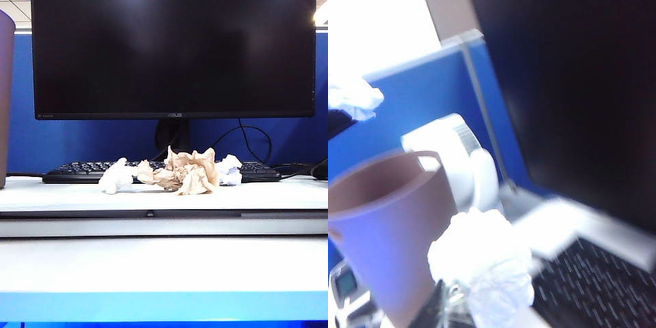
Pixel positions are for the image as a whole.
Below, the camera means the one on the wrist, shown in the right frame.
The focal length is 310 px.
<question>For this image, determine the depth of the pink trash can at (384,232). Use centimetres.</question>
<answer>38.9 centimetres</answer>
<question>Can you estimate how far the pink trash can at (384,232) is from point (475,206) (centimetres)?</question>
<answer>30.9 centimetres</answer>
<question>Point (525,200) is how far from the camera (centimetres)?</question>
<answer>88.6 centimetres</answer>
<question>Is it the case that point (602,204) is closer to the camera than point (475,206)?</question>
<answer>Yes</answer>
